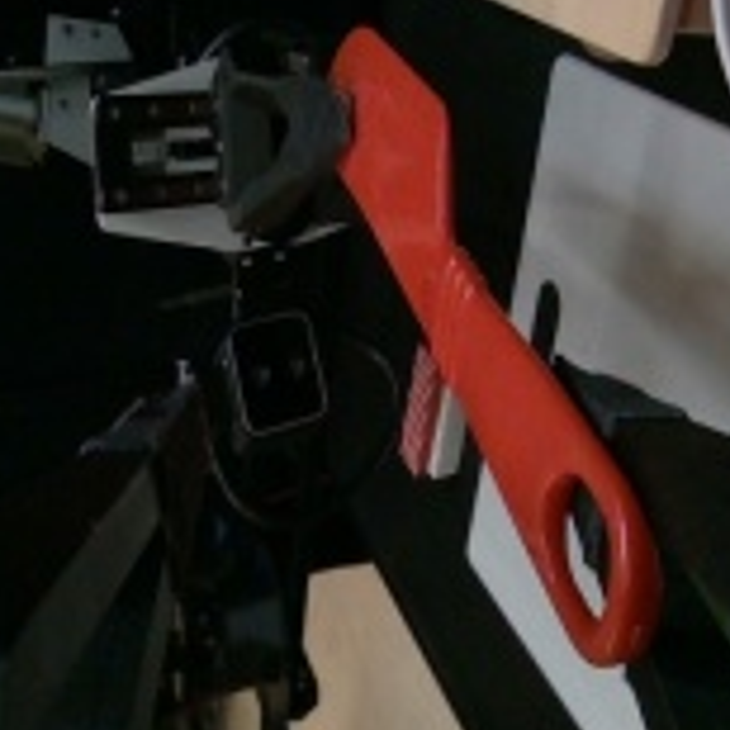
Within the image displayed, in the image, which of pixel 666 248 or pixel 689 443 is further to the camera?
pixel 666 248

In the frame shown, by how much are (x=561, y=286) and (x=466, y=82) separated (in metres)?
0.14

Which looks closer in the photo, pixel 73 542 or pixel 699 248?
pixel 73 542

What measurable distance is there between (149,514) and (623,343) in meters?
0.34

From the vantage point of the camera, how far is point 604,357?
422 mm

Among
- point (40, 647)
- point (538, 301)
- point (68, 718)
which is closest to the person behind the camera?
point (40, 647)

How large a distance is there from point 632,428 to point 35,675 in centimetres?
8.5

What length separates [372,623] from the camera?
213.4 cm

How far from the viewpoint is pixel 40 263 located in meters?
0.73

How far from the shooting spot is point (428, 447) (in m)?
0.56

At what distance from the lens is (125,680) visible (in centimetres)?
11.1

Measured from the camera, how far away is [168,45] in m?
0.61

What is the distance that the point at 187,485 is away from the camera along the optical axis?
134 mm

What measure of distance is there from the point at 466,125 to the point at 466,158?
17 millimetres

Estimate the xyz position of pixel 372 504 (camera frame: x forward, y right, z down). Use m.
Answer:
(0.719, 0.006, 0.100)

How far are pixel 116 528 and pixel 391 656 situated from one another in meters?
2.02

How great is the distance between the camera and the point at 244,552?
0.93 m

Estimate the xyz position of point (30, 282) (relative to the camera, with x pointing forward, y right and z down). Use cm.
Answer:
(72.7, -33.3, -6.2)

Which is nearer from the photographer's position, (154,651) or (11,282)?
(154,651)

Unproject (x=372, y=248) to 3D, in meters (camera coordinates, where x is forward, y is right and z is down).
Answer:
(0.678, 0.006, -0.079)

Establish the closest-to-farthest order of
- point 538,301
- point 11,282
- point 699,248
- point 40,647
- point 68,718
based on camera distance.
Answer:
point 40,647, point 68,718, point 699,248, point 538,301, point 11,282

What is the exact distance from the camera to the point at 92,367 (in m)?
0.79

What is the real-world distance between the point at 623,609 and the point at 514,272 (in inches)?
15.44
